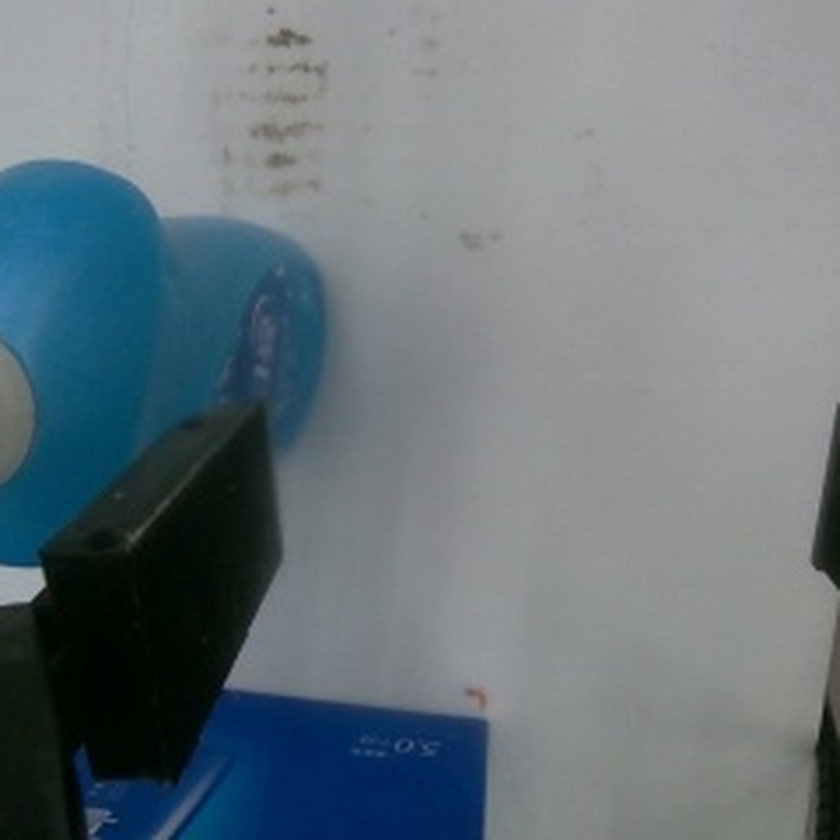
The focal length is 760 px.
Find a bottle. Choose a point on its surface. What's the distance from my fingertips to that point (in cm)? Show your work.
Where the fingertips would meet: at (537, 471), depth ~ 11.4 cm
Bottle: at (89, 320), depth ~ 14.2 cm
Ahead = object depth - fingertip depth = 14.2 - 11.4 = 2.8 cm
Right of the fingertips ~ -8.1 cm
Down from the fingertips ~ -2.6 cm
Straight-line distance = sqrt(ahead**2 + right**2 + down**2) = sqrt(2.8**2 + (-8.1)**2 + (-2.6)**2) = 9.0 cm
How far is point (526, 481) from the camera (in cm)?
30.7
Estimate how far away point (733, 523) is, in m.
0.31
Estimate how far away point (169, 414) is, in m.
0.17
